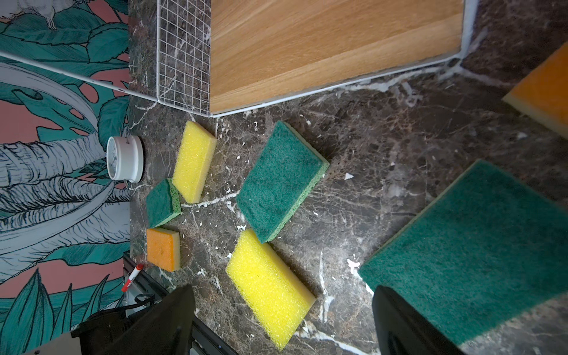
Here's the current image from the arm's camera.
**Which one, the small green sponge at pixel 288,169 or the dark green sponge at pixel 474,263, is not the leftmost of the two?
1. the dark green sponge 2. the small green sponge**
1

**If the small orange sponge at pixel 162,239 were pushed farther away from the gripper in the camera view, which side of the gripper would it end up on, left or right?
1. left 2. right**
1

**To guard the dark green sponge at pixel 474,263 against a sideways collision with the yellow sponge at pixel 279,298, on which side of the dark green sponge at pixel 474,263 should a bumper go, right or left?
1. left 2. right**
1

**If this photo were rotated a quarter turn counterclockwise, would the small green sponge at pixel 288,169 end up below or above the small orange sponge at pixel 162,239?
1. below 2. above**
2

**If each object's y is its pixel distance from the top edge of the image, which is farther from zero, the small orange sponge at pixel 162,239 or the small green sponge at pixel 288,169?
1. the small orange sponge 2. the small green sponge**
1

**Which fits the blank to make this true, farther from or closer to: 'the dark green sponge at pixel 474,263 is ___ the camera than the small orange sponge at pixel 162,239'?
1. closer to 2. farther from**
1

